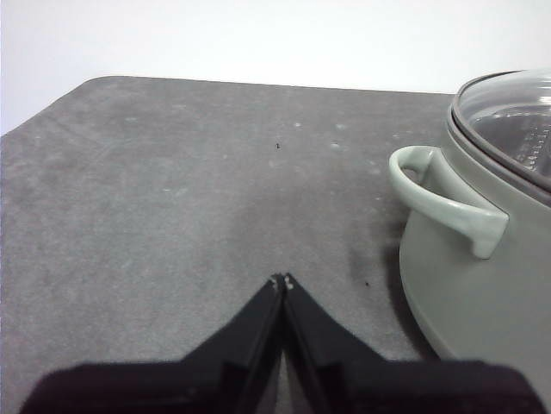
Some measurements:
Which lies at the greater depth: the spot at (70, 360) or the spot at (258, 59)?
The spot at (258, 59)
Say the depth of the spot at (208, 247).
Around 0.329 m
At what distance from the camera does the spot at (369, 254) appear?
Around 0.332 m
How far does the spot at (369, 254) sit from the spot at (146, 47)?
Around 0.585 m
Say which is more distant from the camera: the spot at (134, 77) or the spot at (232, 307).
The spot at (134, 77)
